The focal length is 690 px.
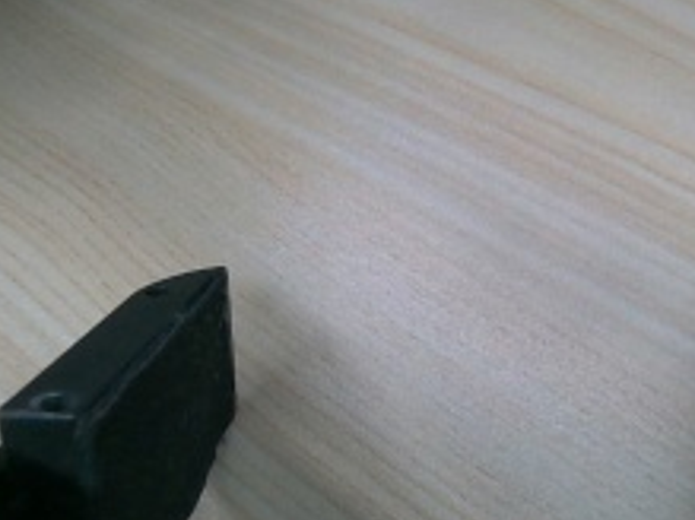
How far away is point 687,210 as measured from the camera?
116mm

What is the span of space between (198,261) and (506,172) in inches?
2.23

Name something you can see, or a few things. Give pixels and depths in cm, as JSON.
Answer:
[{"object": "table", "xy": [477, 195], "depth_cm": 12.3}]

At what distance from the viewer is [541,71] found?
5.29 inches

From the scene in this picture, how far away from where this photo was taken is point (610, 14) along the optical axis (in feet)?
0.46

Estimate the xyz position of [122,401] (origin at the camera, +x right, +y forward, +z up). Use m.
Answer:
(-0.020, 0.066, -0.013)

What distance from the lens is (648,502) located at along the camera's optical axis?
9.5 cm

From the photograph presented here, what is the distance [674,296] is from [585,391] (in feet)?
0.08

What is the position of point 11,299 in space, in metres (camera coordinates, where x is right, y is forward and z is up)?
(-0.055, 0.122, -0.007)

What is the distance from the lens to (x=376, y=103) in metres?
0.14

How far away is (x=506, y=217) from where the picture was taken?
0.393 feet

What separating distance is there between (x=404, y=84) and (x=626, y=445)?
7.9 centimetres

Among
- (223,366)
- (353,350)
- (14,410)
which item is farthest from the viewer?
(353,350)

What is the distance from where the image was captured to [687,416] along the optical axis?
10.0cm

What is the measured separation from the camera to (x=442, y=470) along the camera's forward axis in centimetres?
10.1

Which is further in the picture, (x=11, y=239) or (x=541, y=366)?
(x=11, y=239)

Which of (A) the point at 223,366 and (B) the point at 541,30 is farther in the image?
(B) the point at 541,30
